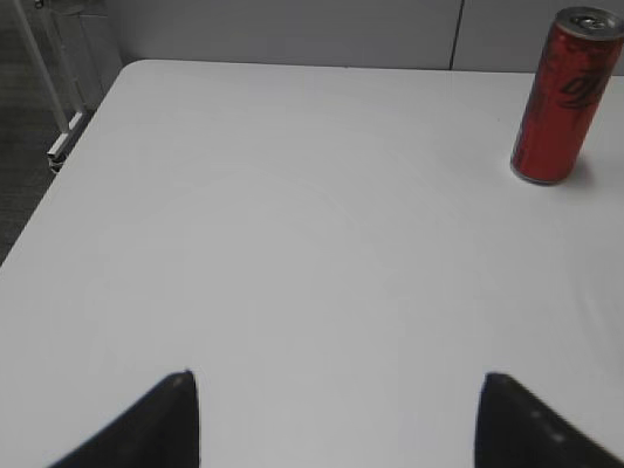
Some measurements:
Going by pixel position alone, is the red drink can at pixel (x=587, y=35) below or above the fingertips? The red drink can at pixel (x=587, y=35) appears above the fingertips in the picture.
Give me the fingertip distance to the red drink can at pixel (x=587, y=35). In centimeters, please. Distance is 42 cm.
